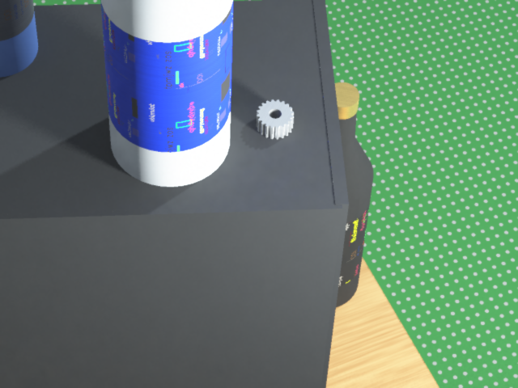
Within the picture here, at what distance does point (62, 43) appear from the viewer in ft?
4.111

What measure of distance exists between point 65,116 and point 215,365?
258 millimetres

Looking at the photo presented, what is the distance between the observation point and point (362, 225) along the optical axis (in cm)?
159.8

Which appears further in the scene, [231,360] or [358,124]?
[358,124]

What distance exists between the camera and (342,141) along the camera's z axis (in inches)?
59.16

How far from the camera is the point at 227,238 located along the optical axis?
46.74 inches

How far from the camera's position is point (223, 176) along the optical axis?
46.45 inches

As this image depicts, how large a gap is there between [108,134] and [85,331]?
172mm

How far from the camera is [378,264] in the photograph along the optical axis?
2.852m

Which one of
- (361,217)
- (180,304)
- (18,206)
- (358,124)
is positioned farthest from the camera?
(358,124)

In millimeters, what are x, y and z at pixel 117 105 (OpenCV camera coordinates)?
(-98, -62, 1126)

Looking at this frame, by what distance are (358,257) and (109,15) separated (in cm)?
64.5

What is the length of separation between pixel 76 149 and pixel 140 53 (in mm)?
152

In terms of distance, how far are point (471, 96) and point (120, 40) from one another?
209.0 centimetres

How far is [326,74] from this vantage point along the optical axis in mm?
1241

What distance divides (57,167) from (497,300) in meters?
1.740

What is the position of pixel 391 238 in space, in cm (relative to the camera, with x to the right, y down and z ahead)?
(23.6, 7.9, 288.8)

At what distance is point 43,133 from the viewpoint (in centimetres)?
119.9

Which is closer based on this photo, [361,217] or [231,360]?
[231,360]

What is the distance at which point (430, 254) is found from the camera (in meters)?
2.869

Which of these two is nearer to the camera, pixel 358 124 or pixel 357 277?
pixel 357 277

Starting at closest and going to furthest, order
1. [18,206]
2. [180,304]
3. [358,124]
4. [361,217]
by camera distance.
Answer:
1. [18,206]
2. [180,304]
3. [361,217]
4. [358,124]

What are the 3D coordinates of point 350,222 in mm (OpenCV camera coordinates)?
(88, 28, 1574)
